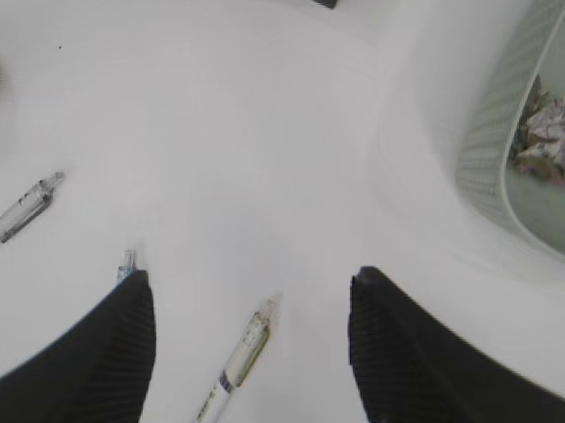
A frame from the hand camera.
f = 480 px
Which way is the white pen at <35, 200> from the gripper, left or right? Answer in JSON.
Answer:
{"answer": "left"}
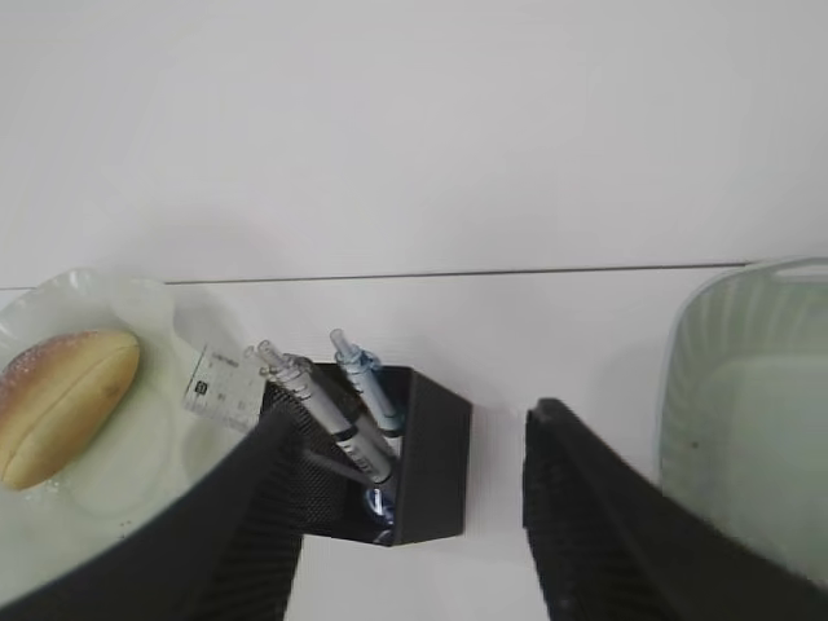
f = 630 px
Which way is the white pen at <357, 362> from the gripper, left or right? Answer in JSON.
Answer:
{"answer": "left"}
